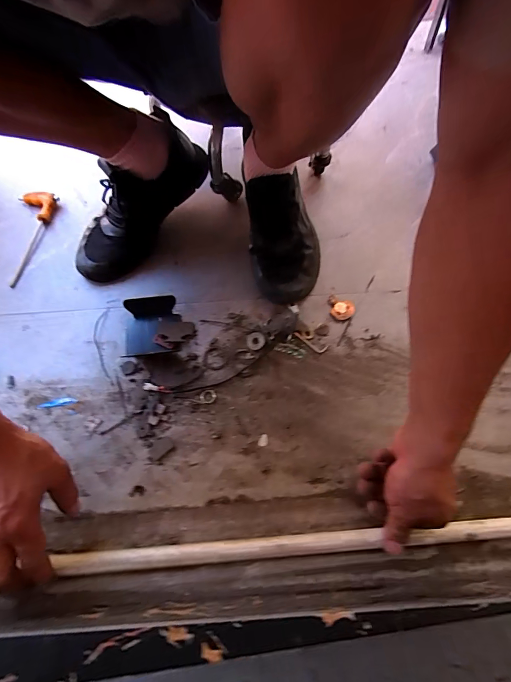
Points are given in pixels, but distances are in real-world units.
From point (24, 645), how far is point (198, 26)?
1.914 ft

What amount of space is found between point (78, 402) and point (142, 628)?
28.7 centimetres

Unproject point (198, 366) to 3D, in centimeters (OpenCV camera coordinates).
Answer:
(-8.3, 3.7, 52.4)

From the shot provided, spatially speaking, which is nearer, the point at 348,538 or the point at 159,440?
the point at 348,538

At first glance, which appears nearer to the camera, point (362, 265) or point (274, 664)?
point (274, 664)

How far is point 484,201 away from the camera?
244 millimetres

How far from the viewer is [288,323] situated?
0.547 m

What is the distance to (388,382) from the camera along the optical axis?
1.674 feet

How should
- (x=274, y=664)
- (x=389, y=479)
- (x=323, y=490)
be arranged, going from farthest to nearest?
1. (x=323, y=490)
2. (x=389, y=479)
3. (x=274, y=664)

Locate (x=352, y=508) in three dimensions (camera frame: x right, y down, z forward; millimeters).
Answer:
(118, 205, 442)

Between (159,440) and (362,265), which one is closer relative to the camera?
(159,440)

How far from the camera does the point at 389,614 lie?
13.16 inches

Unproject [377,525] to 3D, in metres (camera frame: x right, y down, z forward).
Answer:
(0.140, 0.211, 0.415)

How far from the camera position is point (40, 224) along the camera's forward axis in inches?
25.11

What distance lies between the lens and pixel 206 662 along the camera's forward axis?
31.7cm

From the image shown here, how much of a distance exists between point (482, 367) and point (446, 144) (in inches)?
6.70

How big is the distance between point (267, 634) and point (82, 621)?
18.5 centimetres

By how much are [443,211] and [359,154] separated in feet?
1.672

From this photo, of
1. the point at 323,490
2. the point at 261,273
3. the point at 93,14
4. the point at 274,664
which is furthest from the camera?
the point at 261,273

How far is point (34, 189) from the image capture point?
2.249 ft

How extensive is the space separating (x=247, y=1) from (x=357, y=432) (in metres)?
0.442

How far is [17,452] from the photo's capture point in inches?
13.95

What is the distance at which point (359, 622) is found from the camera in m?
0.329
